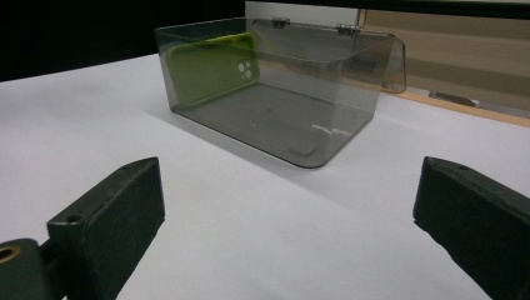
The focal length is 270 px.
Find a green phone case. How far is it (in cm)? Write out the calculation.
Location: (213, 65)
Endpoints: (207, 40), (220, 95)
Size in the image = √((220 - 207)² + (95 - 40)²) = 57 px
Physical size ≈ 5.3 cm
Depth = focal length × physical size / size in the image = 270 × 5.3 / 57 = 25.1 cm
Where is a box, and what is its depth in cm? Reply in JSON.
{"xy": [276, 80], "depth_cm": 22.7}
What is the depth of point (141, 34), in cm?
127.5
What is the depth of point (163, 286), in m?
0.157
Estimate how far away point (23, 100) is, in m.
0.380
